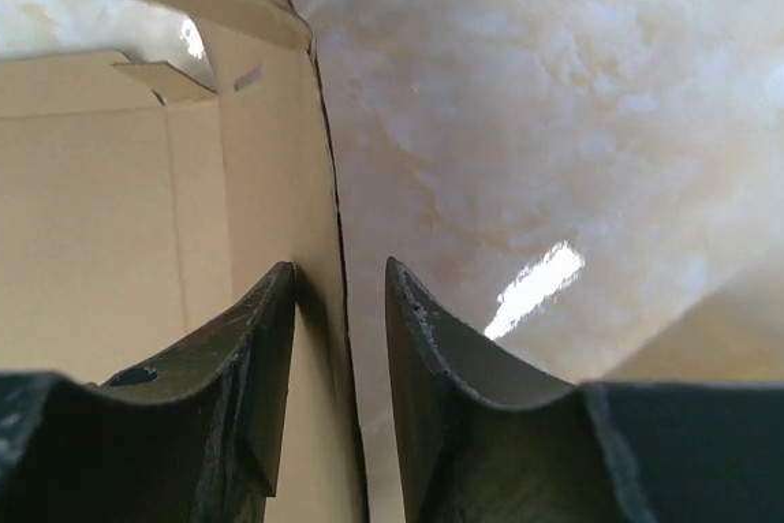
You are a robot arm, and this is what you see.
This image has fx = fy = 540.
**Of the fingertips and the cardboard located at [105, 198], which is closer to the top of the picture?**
The cardboard located at [105, 198] is nearer the top of the picture than the fingertips.

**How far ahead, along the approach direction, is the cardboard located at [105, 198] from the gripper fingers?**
The forward offset of the cardboard located at [105, 198] from the gripper's fingertips along the approach axis is 3.1 in.

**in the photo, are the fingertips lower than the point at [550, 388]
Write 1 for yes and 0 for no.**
0.

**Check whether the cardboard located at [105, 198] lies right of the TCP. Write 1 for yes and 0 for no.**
0

